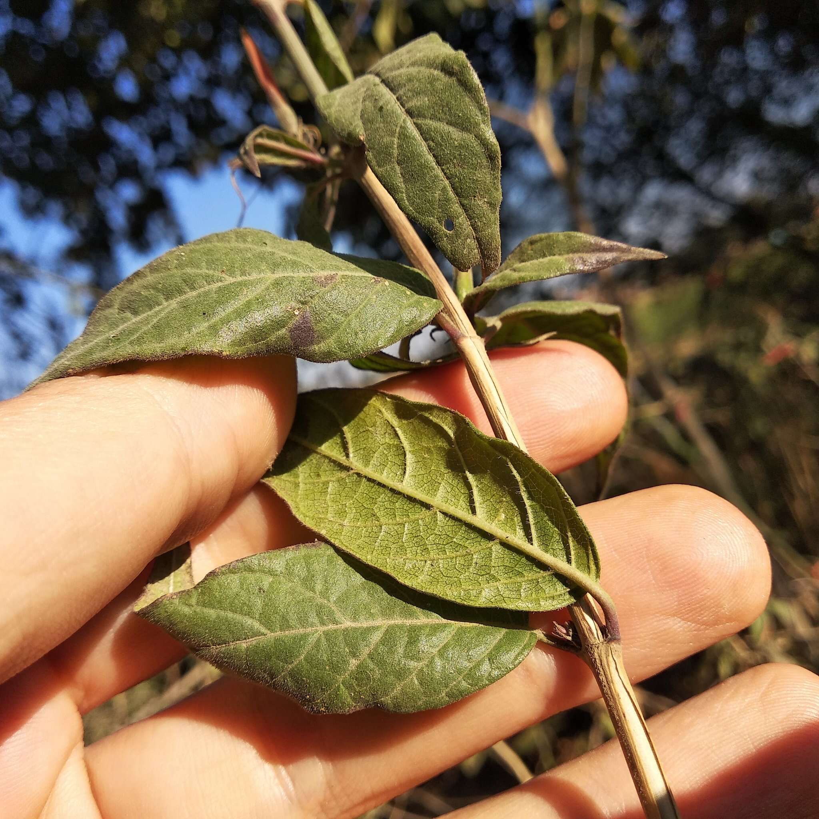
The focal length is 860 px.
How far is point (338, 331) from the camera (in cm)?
9.8
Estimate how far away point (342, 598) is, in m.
0.11
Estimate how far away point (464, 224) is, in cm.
9.5
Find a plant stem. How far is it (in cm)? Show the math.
Pixel: (504, 430)
Edge pixels: (281, 0), (676, 814)
Size in pixels = √((676 − 281)² + (814 − 0)²) = 905 px
True size ≈ 11.5 cm
Distance = focal length × true size ÷ size in pixels = 860 × 11.5 ÷ 905 = 10.9 cm
